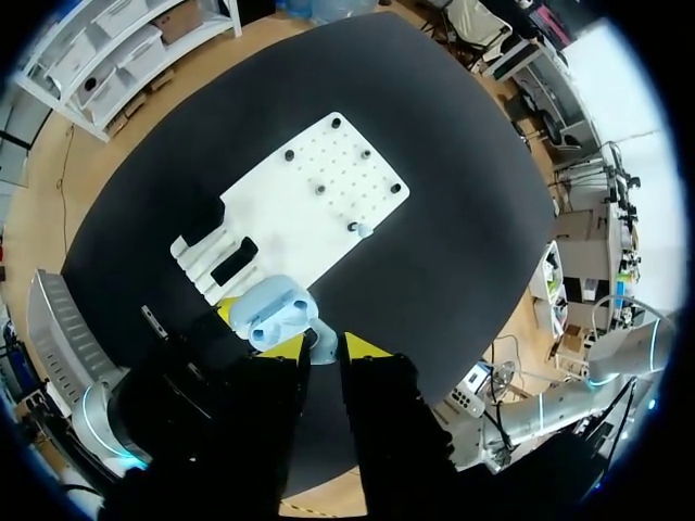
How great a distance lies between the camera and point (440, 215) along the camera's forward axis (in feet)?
1.02

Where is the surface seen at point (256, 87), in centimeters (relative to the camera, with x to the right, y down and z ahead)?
(-11.6, -25.0, 26.5)

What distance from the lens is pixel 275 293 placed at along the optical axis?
0.14 meters

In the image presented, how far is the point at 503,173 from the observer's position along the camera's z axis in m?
0.34

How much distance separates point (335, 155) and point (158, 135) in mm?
281

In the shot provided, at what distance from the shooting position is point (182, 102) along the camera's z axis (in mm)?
247

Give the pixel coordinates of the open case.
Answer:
(272, 308)

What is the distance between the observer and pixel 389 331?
30.0 cm

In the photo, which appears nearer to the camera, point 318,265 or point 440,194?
point 318,265

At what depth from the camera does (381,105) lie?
29.7 cm

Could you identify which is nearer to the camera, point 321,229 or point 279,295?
point 279,295

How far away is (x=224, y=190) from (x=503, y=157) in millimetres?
505

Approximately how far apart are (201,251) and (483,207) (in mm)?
434

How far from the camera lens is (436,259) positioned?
31.1 centimetres

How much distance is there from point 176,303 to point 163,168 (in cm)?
19.1

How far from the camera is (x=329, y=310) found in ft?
0.94

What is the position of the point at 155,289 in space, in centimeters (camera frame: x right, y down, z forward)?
(-24.4, 5.0, 24.4)

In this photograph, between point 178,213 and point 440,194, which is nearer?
point 178,213
